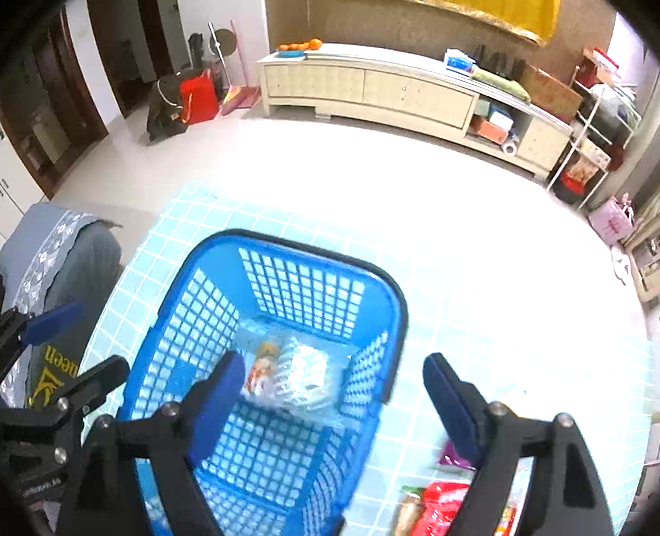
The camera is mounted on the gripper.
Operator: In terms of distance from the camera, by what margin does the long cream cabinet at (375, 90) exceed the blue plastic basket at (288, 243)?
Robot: It's 88.8 cm farther away.
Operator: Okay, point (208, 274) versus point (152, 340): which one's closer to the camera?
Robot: That's point (152, 340).
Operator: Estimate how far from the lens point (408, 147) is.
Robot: Depth: 118.9 cm.
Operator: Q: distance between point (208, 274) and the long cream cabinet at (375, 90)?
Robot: 129.3 cm
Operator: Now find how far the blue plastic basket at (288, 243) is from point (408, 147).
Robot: The distance is about 122.8 cm.
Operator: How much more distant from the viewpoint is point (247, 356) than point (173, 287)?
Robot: Estimated 5.3 cm.
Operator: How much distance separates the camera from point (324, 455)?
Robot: Somewhere near 21.6 cm.
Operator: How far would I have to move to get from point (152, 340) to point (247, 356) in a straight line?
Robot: I get 9.8 cm.
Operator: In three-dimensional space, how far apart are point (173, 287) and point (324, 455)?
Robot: Approximately 21.3 cm.
